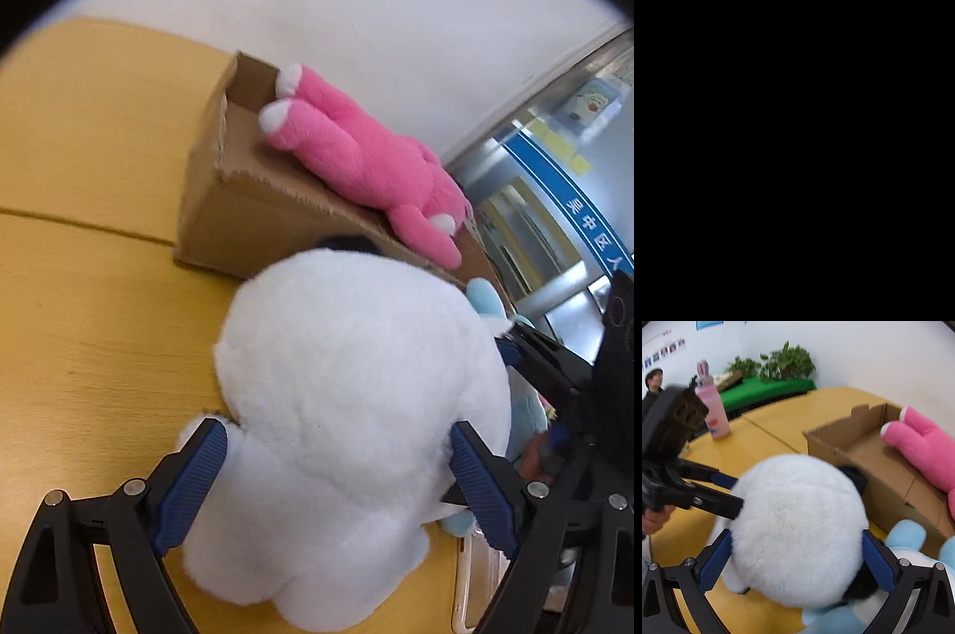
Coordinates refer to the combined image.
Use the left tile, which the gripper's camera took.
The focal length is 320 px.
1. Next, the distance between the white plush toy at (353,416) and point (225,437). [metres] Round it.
They're about 0.05 m apart.
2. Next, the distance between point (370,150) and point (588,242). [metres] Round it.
They're about 0.81 m apart.
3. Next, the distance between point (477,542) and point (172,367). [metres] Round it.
They're about 0.32 m apart.
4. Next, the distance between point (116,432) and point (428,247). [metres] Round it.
They're about 0.40 m apart.
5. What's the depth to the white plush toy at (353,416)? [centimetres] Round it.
About 11 cm.
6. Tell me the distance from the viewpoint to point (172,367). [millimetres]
165 mm or so.
